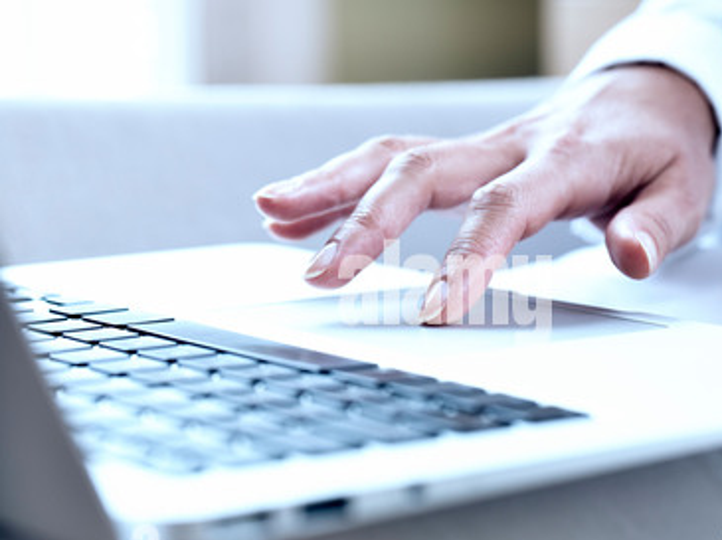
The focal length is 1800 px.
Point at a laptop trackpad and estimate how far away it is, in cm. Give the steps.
Location: (436, 341)
Opposite edges: (230, 313), (657, 325)
Apparent span = √((657 − 230)² + (325 − 313)²) = 427 px
Physical span ≈ 13.5 cm
Depth = focal length × physical span / apparent span = 1800 × 13.5 / 427 = 56.9 cm
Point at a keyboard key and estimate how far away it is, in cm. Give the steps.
Location: (254, 347)
Opposite edges: (137, 327), (370, 366)
Apparent span = √((370 − 137)² + (366 − 327)²) = 236 px
Physical span ≈ 6.7 cm
Depth = focal length × physical span / apparent span = 1800 × 6.7 / 236 = 51.1 cm
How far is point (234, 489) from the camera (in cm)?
40.5
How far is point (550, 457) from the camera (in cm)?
42.8
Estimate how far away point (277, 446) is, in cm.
42.2
